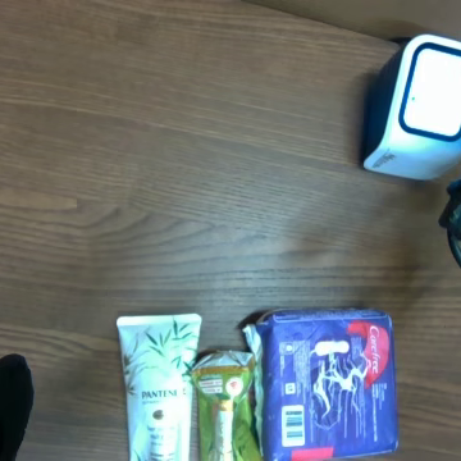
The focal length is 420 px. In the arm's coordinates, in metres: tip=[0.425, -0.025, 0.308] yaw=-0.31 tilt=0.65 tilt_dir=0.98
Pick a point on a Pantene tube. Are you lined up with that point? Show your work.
Pantene tube: pixel (159, 337)
Going straight down, the gripper lands at: (173, 318)
Error right in the picture: about -0.012 m
Error up in the picture: about -0.018 m
Picture right, in the arm's axes = (cos(yaw), sin(yaw)) = (cos(-0.31), sin(-0.31)) = (0.952, -0.305)
Picture up, in the arm's axes = (-sin(yaw), cos(yaw)) = (0.305, 0.952)
Move = error right * picture right + error up * picture up = -0.012 * (0.952, -0.305) + (-0.018) * (0.305, 0.952) = (-0.017, -0.013) m
Target = tip + move = (0.425, -0.025) + (-0.017, -0.013) = (0.408, -0.038) m
Length of the move = sqrt((-0.017)^2 + (-0.013)^2) = 0.021 m
Lined up (within 0.02 m)? 0.021 >= 0.02, so no
